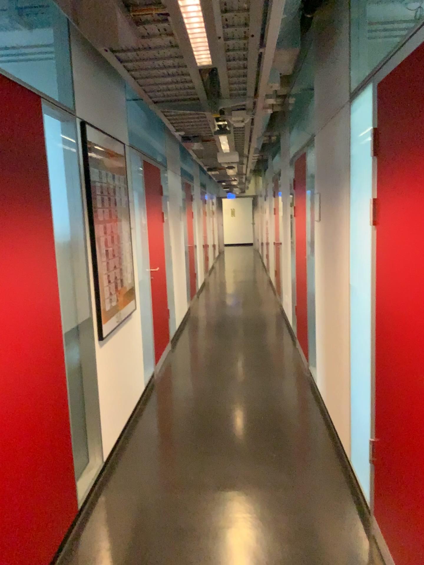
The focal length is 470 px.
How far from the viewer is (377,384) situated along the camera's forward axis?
78.2 inches

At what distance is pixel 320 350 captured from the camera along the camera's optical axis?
365cm

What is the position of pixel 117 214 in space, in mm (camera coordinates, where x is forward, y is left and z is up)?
(3367, 671, 444)

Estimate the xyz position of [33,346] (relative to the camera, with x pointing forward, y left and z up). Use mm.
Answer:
(1997, 753, -297)

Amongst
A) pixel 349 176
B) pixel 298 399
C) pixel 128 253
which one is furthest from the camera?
pixel 298 399

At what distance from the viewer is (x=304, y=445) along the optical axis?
3199mm

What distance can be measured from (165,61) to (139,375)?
2.68 metres

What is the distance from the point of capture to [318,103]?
3178 mm

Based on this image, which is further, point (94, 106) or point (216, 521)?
point (94, 106)

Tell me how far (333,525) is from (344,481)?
42cm

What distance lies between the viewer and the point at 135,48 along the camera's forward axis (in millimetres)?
2061

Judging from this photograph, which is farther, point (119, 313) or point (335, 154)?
point (119, 313)

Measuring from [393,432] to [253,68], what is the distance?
1840 mm

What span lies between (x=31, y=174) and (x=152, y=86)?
1062 mm

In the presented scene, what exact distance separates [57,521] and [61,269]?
1.21 meters

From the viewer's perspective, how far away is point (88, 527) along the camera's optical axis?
2.44 metres

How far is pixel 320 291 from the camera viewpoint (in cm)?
362

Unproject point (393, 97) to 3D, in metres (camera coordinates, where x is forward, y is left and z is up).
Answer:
(1.73, -0.67, 0.66)

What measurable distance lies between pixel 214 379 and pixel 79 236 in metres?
2.35

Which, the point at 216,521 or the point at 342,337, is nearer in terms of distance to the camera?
the point at 216,521

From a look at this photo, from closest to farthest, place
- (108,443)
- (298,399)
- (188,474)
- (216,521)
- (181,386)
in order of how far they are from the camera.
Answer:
(216,521), (188,474), (108,443), (298,399), (181,386)

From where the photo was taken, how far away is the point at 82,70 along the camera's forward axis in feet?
8.96

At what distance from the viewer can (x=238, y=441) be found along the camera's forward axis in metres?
3.28
